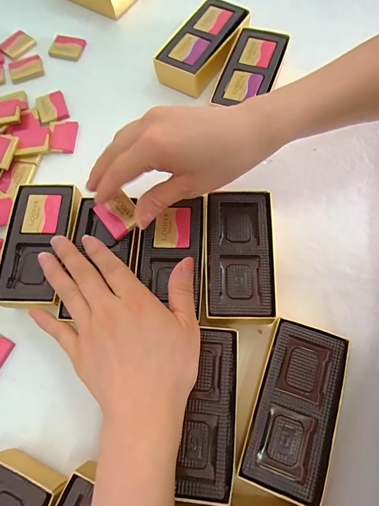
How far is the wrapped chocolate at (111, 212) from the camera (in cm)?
28.7
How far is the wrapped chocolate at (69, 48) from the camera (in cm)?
41.3
